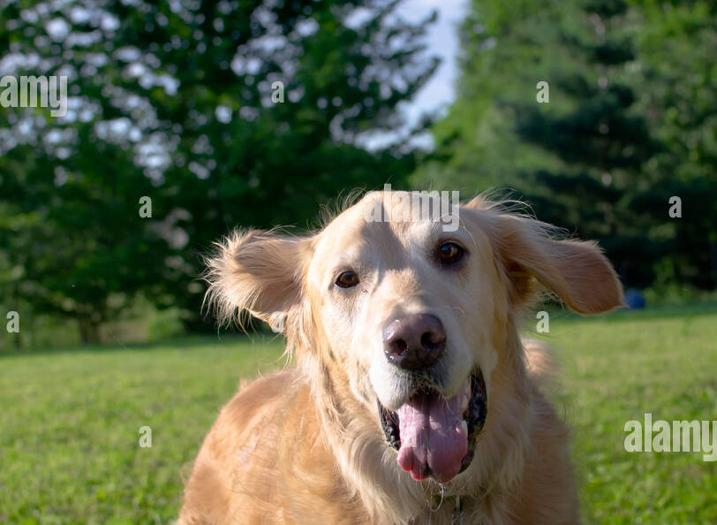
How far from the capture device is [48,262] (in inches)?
1078

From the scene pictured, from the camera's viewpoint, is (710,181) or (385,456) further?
(710,181)

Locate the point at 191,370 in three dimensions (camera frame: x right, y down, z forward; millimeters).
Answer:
(-2449, 1589, 12512)

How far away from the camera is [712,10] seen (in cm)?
2485

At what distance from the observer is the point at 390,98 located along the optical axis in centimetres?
2513

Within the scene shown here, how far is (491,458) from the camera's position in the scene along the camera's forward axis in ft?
10.2

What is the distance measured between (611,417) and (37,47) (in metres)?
23.6

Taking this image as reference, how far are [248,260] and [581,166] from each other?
2560 cm

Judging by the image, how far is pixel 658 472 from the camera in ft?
19.0

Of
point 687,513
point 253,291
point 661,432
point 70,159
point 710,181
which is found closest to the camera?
point 253,291

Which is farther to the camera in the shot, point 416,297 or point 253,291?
point 253,291

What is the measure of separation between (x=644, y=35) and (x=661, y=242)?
25.1 ft

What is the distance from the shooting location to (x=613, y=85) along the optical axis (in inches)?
1080

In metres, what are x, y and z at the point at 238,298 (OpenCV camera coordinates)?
(-0.52, 0.15, 3.67)

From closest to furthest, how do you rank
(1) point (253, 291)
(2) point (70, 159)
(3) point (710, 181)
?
1. (1) point (253, 291)
2. (2) point (70, 159)
3. (3) point (710, 181)

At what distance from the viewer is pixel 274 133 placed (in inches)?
909

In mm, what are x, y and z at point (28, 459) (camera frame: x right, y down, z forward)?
(-2842, 1697, 7458)

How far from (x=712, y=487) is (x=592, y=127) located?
75.5 feet

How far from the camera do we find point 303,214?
2291 centimetres

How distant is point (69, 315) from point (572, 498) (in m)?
26.3

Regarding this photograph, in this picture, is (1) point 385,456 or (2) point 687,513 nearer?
(1) point 385,456

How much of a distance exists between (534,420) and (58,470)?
494 centimetres

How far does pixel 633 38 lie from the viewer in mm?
30334
